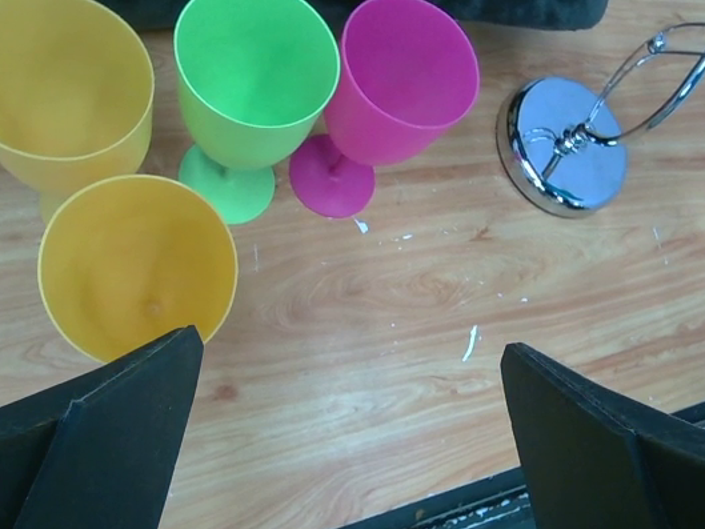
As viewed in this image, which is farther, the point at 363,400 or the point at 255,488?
the point at 363,400

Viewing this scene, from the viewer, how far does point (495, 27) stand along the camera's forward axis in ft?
1.792

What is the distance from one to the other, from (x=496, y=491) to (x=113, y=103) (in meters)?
0.402

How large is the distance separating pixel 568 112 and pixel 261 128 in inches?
15.08

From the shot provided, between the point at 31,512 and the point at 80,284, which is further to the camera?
the point at 80,284

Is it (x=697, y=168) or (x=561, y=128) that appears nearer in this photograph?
(x=561, y=128)

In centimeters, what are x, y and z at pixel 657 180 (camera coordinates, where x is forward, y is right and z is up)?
(57.1, 33.6, 9.2)

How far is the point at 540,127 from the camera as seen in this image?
506 mm

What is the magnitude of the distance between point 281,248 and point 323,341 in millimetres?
81

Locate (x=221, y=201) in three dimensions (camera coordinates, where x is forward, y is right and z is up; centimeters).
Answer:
(40.8, -10.2, 4.9)

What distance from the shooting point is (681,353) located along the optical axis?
1.717 ft

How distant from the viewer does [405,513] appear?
1.305 ft

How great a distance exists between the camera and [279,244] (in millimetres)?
416

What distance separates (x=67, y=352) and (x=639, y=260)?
52.8cm

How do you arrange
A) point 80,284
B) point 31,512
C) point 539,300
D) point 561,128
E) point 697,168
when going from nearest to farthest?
point 31,512 → point 80,284 → point 539,300 → point 561,128 → point 697,168

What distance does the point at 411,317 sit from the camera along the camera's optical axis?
0.438 meters

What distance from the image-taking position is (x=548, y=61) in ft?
1.835

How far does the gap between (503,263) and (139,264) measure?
0.318 metres

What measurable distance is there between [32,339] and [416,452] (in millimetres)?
292

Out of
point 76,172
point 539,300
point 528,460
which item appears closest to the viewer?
point 528,460

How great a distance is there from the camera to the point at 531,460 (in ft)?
0.399

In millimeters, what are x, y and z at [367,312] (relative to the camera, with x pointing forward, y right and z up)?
(426, 12, -39)

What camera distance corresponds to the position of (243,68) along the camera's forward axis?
0.325 meters
